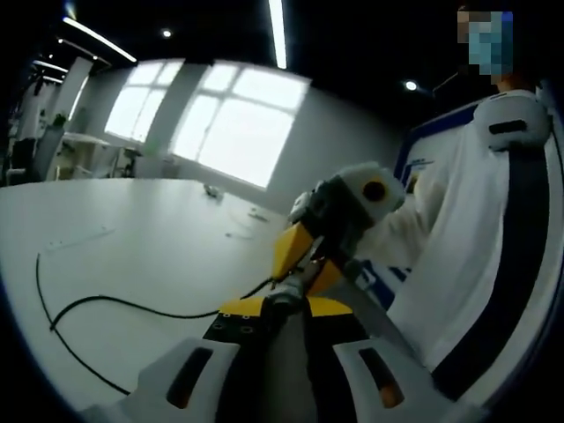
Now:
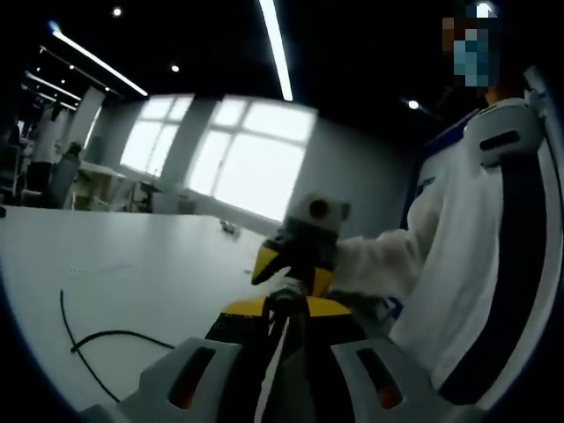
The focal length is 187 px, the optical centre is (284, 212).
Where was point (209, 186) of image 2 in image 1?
[194, 151]
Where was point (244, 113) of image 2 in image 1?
[234, 78]
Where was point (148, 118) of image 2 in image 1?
[135, 84]
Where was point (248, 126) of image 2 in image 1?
[238, 91]
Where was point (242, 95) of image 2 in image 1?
[233, 60]
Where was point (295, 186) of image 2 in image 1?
[282, 153]
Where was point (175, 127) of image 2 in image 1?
[163, 92]
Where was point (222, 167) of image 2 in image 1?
[208, 133]
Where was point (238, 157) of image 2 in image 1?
[225, 122]
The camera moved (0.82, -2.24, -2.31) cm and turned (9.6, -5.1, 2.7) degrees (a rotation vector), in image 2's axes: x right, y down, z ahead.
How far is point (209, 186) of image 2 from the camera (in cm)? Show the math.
In image 1: (194, 151)
Lens distortion: too large to triangulate
Depth by eye ≈ 262.0 cm
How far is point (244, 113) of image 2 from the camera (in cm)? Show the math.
In image 1: (234, 78)
Lens distortion: too large to triangulate
Depth by eye ≈ 254.2 cm
